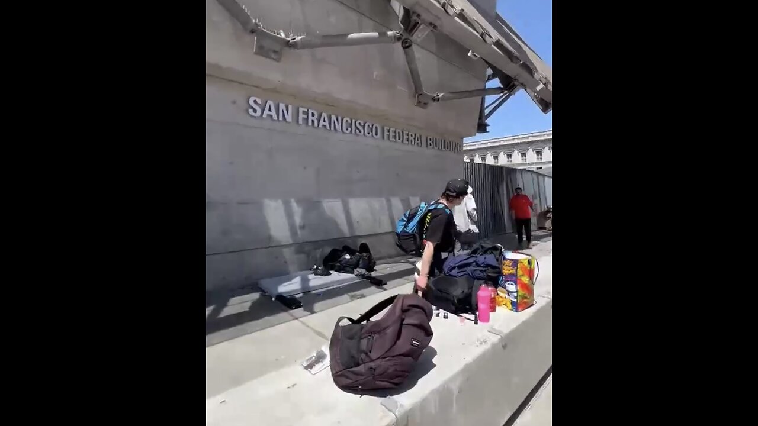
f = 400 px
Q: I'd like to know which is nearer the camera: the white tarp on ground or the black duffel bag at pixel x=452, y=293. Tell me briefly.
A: The black duffel bag is closer to the camera.
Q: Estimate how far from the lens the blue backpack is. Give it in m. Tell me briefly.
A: Around 2.97 meters.
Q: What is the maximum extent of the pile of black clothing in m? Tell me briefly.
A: 0.70 meters, roughly.
